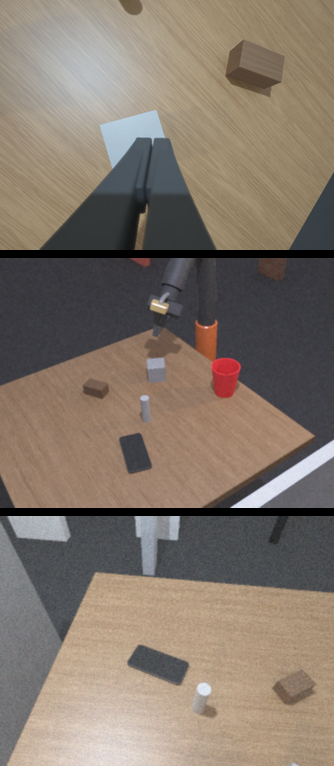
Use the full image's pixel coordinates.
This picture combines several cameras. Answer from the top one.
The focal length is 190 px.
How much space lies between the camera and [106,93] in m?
0.256

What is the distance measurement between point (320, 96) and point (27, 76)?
459 millimetres

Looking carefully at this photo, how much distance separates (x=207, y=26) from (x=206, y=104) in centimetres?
12.5

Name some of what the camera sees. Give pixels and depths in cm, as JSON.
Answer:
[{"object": "block", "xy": [128, 132], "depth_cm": 19.9}]

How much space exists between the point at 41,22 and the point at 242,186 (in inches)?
13.77

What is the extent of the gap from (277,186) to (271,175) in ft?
0.070

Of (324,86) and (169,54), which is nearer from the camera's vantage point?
(169,54)

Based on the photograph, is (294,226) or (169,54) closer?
(169,54)

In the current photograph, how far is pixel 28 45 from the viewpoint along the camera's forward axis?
0.787 ft

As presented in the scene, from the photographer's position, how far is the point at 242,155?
0.970ft

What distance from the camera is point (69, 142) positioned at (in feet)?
0.787

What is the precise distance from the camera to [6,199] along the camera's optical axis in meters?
0.219

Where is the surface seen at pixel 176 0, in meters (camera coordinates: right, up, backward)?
(0.014, 0.190, -0.295)

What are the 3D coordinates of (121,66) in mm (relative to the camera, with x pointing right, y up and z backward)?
(-61, 78, -264)

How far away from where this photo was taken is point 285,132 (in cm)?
32.0

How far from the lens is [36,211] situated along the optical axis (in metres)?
0.225

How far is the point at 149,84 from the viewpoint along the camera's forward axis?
271 mm

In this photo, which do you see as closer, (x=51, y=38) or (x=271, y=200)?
(x=51, y=38)
